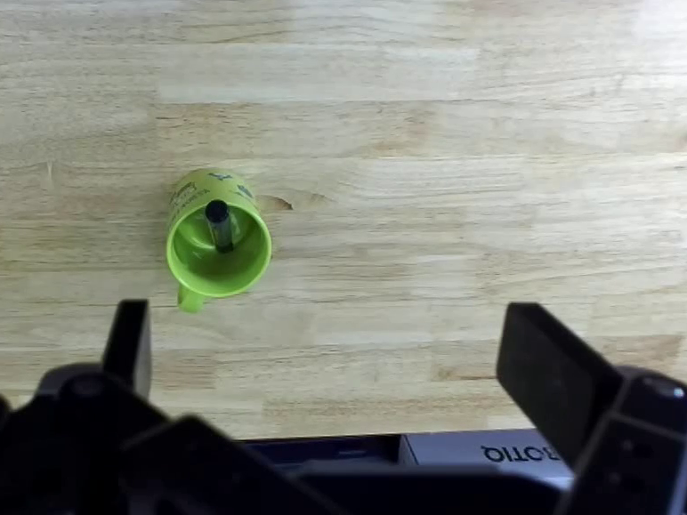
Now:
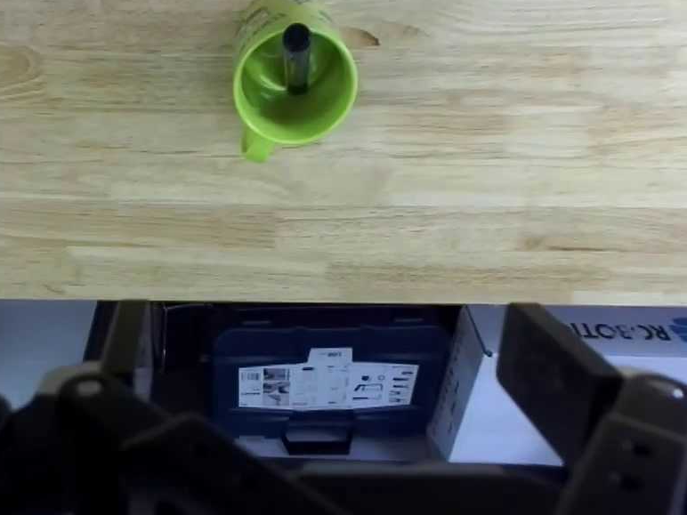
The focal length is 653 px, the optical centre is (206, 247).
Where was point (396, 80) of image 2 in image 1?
[309, 237]
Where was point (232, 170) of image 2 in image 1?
[171, 318]
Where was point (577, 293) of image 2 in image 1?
[492, 418]
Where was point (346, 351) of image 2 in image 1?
hidden
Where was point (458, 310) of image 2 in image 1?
[398, 442]
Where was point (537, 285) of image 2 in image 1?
[455, 412]
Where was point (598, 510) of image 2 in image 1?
on the gripper
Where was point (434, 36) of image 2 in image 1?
[337, 201]
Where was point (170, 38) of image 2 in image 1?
[113, 208]
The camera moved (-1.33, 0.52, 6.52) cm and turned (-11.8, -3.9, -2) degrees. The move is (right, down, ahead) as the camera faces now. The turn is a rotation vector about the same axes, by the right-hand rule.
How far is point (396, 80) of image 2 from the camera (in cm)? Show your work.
In image 1: (309, 237)
Lens distortion: small
Corrected for the turn = (309, 237) rotated by (11.8, 3.9, 2) degrees = (361, 104)
Parallax in x = 361 − 396 = -35 px
Pixels from centre = 361 − 206 = 155 px
Depth = (focal length × move right − pixels from centre × move ahead) / parallax = (653 × (-1.33) − 155 × 6.52) / (-35) = (-868.49 − 1010.6) / (-35) = -1879.09 / (-35) = 53.7 cm
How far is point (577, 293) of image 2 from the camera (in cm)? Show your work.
In image 1: (492, 418)
Lens distortion: small
Corrected for the turn = (492, 418) rotated by (11.8, 3.9, 2) degrees = (532, 293)
Parallax in x = 532 − 577 = -45 px
Pixels from centre = 532 − 206 = 326 px
Depth = (focal length × move right − pixels from centre × move ahead) / parallax = (653 × (-1.33) − 326 × 6.52) / (-45) = (-868.49 − 2125.52) / (-45) = -2994.01 / (-45) = 66.5 cm
